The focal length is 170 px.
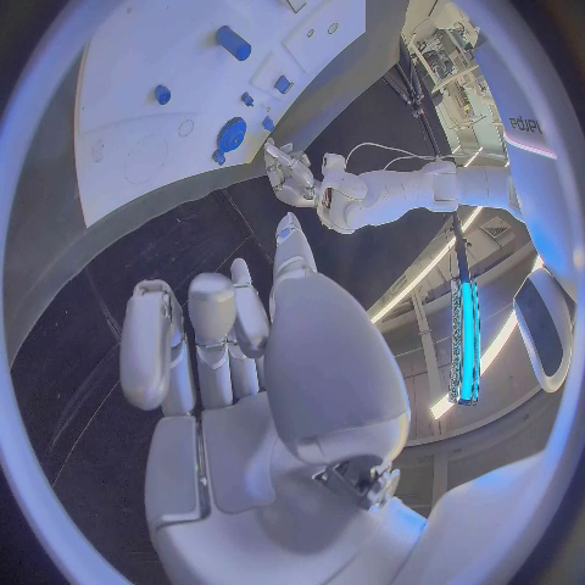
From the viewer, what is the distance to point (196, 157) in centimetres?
21.9

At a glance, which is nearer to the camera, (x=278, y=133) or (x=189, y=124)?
(x=189, y=124)

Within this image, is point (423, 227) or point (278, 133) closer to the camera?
point (278, 133)

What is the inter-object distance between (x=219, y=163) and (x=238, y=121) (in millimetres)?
75

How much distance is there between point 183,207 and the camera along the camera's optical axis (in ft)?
2.23

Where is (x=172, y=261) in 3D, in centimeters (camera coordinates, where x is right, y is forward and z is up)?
(-55.1, 66.7, 11.5)

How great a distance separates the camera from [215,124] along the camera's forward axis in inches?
7.44

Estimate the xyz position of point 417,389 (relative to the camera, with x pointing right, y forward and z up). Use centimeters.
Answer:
(203.4, 193.7, -123.3)

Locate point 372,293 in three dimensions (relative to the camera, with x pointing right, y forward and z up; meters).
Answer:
(0.690, 1.244, -0.010)

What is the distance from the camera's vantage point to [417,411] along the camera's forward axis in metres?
1.82

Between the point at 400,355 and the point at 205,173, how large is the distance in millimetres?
3005

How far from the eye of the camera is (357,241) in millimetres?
1083

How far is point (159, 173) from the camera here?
172mm

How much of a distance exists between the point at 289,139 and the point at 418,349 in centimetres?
283.0

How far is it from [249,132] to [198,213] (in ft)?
1.99

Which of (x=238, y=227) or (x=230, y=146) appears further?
(x=238, y=227)

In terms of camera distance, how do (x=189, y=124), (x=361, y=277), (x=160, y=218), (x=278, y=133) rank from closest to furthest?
1. (x=189, y=124)
2. (x=278, y=133)
3. (x=160, y=218)
4. (x=361, y=277)

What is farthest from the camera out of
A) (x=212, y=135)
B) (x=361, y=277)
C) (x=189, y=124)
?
(x=361, y=277)

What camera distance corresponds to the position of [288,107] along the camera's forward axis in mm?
289

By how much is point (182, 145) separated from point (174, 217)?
63.6cm

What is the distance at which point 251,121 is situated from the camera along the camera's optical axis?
0.816ft

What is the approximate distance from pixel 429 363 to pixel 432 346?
20.1 centimetres

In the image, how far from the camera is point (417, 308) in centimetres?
209.6
